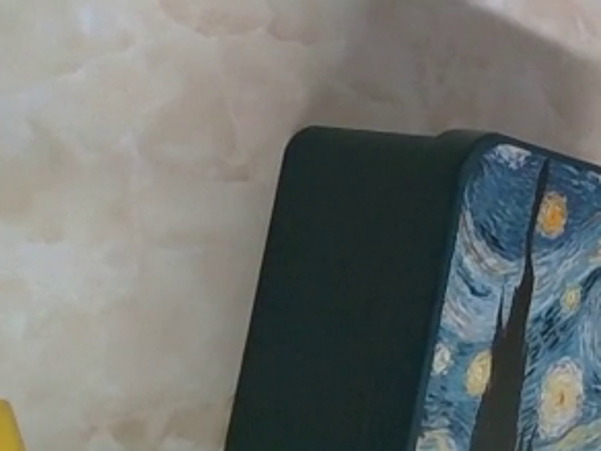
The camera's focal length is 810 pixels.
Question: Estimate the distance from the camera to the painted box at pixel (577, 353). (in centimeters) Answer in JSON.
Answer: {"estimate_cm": 23.2}

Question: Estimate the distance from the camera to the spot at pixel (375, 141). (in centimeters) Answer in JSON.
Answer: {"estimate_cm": 22.3}

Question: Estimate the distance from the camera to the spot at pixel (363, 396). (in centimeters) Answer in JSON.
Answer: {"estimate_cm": 20.7}

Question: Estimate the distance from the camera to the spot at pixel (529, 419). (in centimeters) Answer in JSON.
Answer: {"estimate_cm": 22.1}

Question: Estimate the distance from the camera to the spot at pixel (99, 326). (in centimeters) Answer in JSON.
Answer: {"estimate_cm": 22.4}

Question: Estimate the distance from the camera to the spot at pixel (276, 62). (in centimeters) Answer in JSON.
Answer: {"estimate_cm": 24.4}

